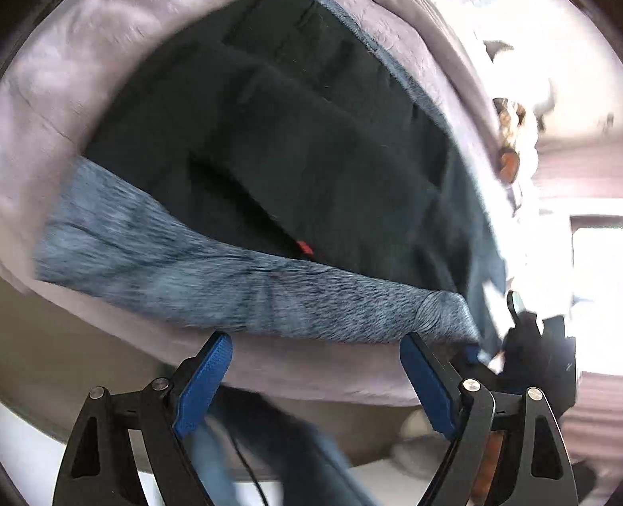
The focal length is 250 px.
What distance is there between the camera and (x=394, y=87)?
25.2cm

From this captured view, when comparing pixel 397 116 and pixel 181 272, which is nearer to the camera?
pixel 181 272

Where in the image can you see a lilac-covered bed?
[54,94]

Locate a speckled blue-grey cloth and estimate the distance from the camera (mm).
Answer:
[192, 281], 122 mm

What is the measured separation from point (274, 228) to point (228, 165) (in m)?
0.048

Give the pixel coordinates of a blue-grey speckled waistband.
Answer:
[232, 290]

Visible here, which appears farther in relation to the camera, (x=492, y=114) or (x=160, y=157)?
(x=492, y=114)

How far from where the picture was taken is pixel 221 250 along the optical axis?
0.133 metres

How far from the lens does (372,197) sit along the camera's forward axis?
18.8 cm

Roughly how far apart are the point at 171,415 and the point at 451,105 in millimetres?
565

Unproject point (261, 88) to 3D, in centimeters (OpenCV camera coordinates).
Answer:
(-3.5, -11.5, 14.1)

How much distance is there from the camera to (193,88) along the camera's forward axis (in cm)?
11.6

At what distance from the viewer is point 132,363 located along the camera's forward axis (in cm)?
57.1

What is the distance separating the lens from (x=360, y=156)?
0.604 feet

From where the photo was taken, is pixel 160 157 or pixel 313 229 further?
pixel 313 229

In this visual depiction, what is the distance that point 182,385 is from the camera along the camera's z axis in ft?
0.214

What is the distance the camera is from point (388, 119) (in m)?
0.237

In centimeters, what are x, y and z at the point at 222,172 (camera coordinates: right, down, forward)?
(-5.1, -4.7, 13.0)

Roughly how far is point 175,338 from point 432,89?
18.80 inches

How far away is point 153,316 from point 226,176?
92mm
